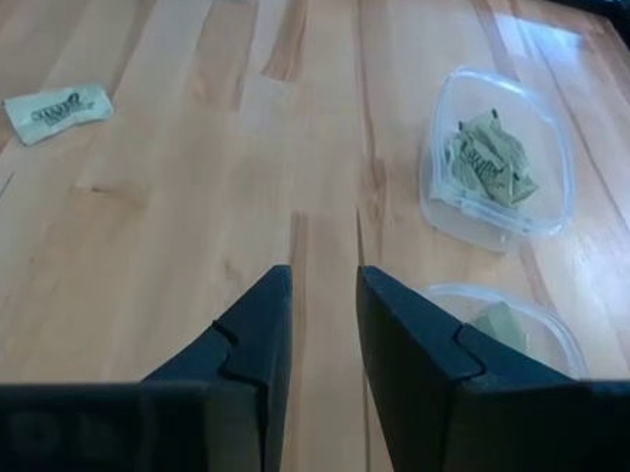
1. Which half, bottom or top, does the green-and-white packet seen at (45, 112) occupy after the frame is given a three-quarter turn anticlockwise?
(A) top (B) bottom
(A)
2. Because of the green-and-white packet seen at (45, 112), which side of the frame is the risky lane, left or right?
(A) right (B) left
(B)
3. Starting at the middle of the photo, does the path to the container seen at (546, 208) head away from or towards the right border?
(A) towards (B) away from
(A)
